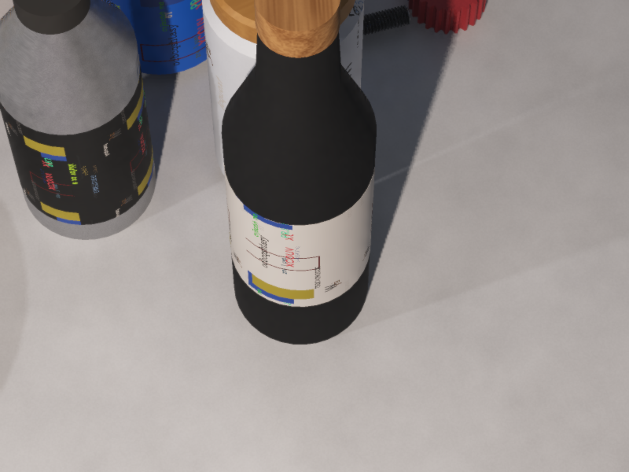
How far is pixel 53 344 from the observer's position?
889 millimetres

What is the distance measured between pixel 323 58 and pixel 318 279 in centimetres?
14.4

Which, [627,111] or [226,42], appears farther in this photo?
[627,111]

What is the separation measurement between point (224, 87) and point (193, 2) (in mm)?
74

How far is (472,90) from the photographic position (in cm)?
94.8

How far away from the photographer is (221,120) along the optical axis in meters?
0.874

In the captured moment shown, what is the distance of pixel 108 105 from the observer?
821 mm

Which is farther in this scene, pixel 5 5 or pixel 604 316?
pixel 5 5

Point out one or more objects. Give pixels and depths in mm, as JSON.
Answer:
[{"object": "bottle", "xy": [299, 178], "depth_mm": 759}]

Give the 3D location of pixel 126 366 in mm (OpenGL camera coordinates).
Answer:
(-82, -57, -885)

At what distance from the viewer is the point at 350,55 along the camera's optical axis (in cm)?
82.6

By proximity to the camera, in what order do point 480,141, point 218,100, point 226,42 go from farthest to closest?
point 480,141 → point 218,100 → point 226,42

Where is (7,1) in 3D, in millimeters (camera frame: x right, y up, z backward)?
(-148, 112, -970)

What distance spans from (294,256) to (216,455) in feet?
0.354

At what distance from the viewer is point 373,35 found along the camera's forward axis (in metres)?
0.962

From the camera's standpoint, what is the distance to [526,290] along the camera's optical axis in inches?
35.48

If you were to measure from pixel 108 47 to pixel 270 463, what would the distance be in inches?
7.57

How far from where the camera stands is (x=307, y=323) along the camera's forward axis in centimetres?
87.0
